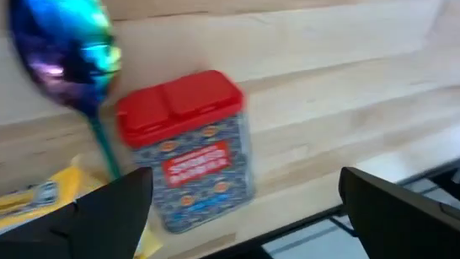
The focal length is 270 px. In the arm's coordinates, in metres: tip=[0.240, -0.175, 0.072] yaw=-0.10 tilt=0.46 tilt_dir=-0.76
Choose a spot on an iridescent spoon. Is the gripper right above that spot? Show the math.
Iridescent spoon: at (66, 47)
Going straight down, the gripper lands at: (215, 125)
Gap right in the picture ≈ -0.059 m
Gap up in the picture ≈ 0.039 m
Picture right, in the arm's axes = (cos(yaw), sin(yaw)) = (cos(-0.10), sin(-0.10)) = (0.995, -0.100)
Picture up, in the arm's axes = (-sin(yaw), cos(yaw)) = (0.100, 0.995)
Move = gap right × picture right + gap up × picture up = -0.059 × (0.995, -0.100) + 0.039 × (0.100, 0.995) = (-0.055, 0.045) m
Target = tip + move = (0.240, -0.175) + (-0.055, 0.045) = (0.185, -0.130) m
Length of the move = √((-0.055)² + 0.045²) = 0.071 m
Lined up (within 0.02 m)? 0.071 ≥ 0.02, so no
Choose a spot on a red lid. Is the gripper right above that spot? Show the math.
Red lid: at (181, 105)
Going straight down, the gripper lands at: (215, 125)
Gap right in the picture ≈ -0.014 m
Gap up in the picture ≈ 0.011 m
Picture right, in the arm's axes = (cos(yaw), sin(yaw)) = (cos(-0.10), sin(-0.10)) = (0.995, -0.100)
Picture up, in the arm's axes = (-sin(yaw), cos(yaw)) = (0.100, 0.995)
Move = gap right × picture right + gap up × picture up = -0.014 × (0.995, -0.100) + 0.011 × (0.100, 0.995) = (-0.013, 0.012) m
Target = tip + move = (0.240, -0.175) + (-0.013, 0.012) = (0.227, -0.163) m
Length of the move = √((-0.013)² + 0.012²) = 0.018 m
Lined up (within 0.02 m)? 0.018 < 0.02, so yes
